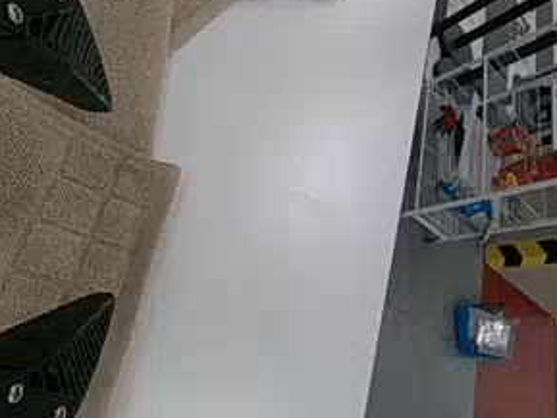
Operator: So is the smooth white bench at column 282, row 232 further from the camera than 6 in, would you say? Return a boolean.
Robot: True
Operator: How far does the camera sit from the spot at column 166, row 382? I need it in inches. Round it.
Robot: 10 in.
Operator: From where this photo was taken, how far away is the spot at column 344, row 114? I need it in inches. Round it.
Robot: 16 in.
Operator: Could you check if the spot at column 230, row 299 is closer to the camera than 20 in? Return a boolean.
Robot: True
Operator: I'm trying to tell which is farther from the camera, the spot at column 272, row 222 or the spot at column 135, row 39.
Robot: The spot at column 272, row 222.
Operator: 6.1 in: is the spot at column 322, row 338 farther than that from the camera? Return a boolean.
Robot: True
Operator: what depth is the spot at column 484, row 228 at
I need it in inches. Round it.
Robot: 62 in.
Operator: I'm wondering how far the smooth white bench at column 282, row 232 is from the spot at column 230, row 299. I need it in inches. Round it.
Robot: 3 in.
